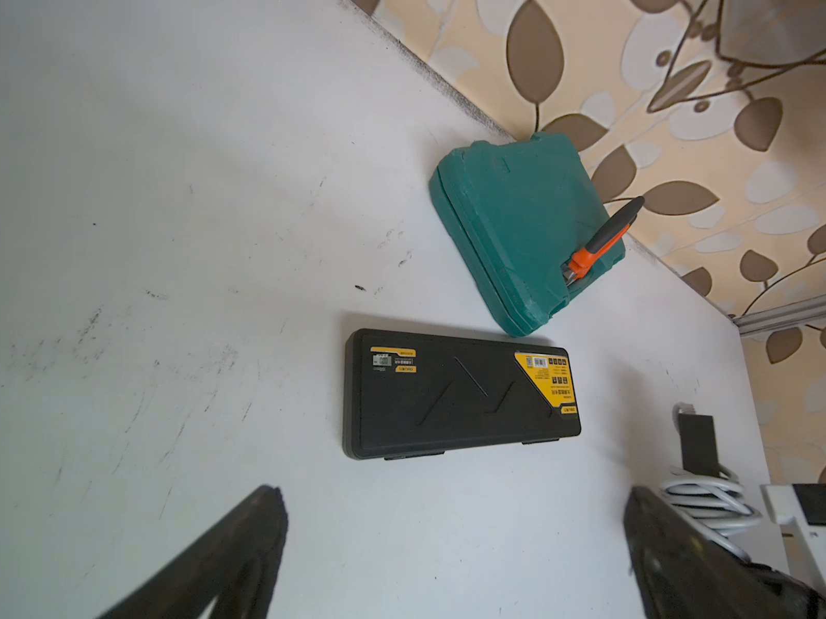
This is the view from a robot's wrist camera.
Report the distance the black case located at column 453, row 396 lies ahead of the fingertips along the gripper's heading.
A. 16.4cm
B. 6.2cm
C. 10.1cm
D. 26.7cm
A. 16.4cm
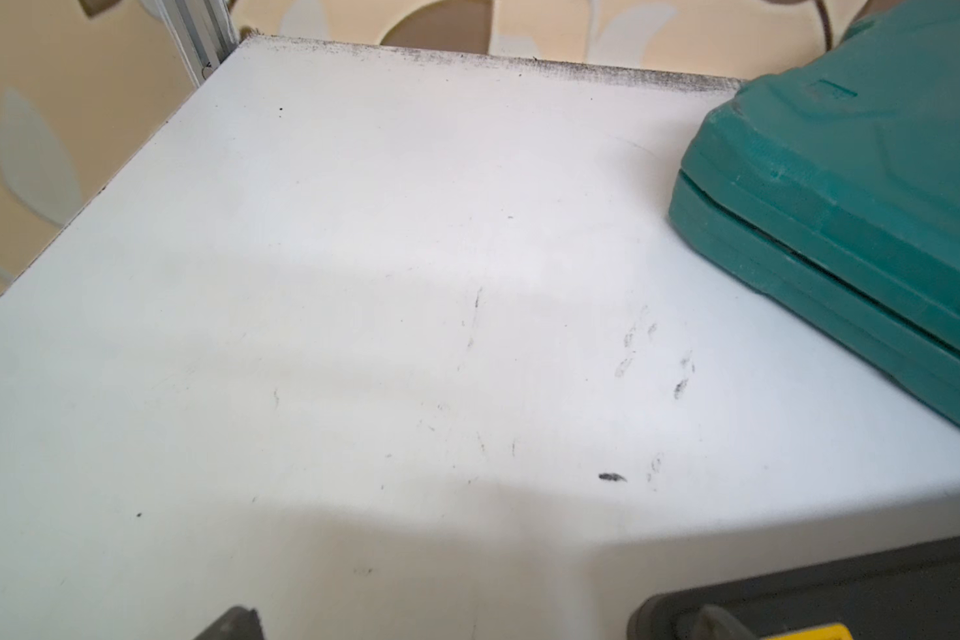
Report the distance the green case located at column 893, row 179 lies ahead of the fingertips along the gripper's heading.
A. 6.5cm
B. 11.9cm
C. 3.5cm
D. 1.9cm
B. 11.9cm
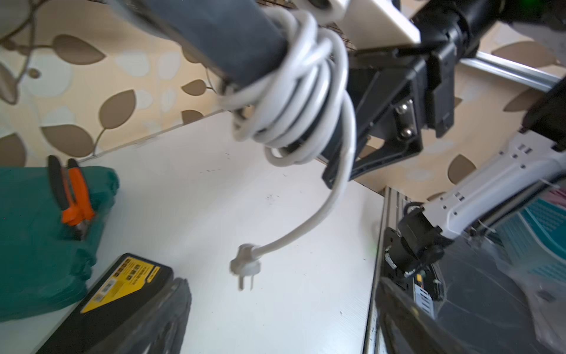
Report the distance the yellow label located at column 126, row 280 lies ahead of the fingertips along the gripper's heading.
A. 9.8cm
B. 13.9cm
B. 13.9cm
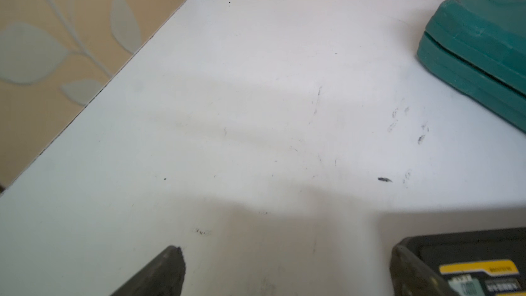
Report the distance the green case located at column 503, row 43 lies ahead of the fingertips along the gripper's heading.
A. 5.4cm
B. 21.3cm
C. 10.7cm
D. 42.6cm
C. 10.7cm
